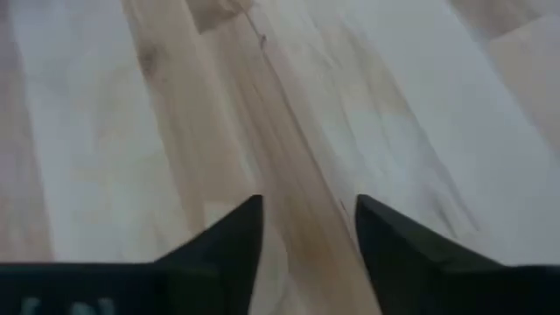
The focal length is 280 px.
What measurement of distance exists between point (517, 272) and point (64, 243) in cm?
21.6

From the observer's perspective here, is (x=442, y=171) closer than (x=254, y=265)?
No

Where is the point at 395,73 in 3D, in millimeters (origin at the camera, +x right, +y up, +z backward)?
(59, 46, -150)

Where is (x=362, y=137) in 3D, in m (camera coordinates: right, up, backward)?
(0.040, 0.011, -0.147)

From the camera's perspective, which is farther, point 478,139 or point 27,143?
point 27,143

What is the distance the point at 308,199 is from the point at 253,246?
64 millimetres

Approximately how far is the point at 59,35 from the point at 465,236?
0.945 feet

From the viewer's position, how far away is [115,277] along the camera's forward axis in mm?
35

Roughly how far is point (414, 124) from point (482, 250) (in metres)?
0.065

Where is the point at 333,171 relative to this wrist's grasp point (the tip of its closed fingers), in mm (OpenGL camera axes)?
(15, 13, -38)

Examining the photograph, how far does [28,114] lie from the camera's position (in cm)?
19.9

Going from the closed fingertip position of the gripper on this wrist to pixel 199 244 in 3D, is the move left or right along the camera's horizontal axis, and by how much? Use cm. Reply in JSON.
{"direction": "left", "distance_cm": 3.1}

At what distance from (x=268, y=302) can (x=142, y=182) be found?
0.326 feet

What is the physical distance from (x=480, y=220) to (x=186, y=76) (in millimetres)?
176

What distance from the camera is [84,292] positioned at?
1.39 inches

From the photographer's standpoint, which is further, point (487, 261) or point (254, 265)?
point (254, 265)

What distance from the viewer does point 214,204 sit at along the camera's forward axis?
0.157m

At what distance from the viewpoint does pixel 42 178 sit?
0.608 ft

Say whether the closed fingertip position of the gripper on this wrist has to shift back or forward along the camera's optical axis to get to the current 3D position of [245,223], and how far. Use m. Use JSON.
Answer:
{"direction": "back", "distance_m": 0.029}

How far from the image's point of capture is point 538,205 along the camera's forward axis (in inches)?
4.93

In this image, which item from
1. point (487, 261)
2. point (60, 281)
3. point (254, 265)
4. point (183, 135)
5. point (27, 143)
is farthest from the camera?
point (27, 143)

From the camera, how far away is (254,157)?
157 millimetres

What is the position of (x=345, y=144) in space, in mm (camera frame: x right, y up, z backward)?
(31, 8, -148)

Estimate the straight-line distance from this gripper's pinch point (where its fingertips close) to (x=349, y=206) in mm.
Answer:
40

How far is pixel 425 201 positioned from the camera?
13.5 centimetres

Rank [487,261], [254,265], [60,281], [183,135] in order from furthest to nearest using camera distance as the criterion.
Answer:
[183,135] > [254,265] > [487,261] > [60,281]

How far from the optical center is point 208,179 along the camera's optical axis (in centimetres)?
16.1
